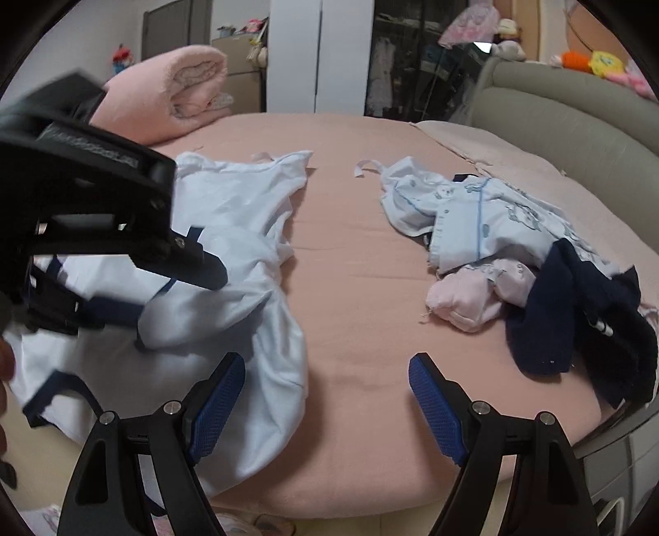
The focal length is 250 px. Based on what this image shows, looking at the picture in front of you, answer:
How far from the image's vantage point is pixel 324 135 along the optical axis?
62.7 cm

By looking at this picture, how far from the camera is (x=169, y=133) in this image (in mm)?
659

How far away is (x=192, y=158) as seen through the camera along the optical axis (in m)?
0.343

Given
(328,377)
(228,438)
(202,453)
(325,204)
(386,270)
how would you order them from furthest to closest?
(325,204) → (386,270) → (328,377) → (228,438) → (202,453)

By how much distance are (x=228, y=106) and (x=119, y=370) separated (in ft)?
4.735

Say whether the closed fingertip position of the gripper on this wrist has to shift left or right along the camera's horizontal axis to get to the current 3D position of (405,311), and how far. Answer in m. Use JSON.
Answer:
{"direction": "right", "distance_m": 0.055}

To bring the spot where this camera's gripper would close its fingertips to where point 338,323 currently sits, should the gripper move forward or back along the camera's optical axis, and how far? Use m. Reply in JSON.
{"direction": "forward", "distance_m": 0.039}

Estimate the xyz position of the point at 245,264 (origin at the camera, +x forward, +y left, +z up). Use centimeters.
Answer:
(15.3, 5.2, 1.4)

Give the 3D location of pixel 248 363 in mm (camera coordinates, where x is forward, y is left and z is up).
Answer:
(118, 40, -38)

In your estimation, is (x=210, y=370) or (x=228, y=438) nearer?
(x=228, y=438)

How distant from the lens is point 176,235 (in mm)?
83

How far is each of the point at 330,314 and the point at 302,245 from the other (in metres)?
0.086

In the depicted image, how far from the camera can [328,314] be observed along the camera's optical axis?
0.174 m

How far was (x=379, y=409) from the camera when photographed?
0.415 ft

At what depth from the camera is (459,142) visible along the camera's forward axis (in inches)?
26.86

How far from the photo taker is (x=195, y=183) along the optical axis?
0.326 meters

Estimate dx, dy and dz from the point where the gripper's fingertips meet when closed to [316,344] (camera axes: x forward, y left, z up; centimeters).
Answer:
(2.6, 0.9, 0.1)

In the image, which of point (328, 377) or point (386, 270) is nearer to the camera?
point (328, 377)

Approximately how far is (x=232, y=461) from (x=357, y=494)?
0.203ft

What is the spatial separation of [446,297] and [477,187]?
186 mm

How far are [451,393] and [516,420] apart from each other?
1.15 inches

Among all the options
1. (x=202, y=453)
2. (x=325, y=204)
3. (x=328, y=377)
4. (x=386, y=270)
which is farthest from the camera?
(x=325, y=204)

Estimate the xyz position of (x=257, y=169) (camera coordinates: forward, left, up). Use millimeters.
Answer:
(369, 116, 191)

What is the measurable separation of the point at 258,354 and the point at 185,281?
45 millimetres

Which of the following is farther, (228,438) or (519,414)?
(519,414)

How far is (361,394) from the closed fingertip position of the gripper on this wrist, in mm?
29

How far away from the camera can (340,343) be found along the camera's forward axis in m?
0.157
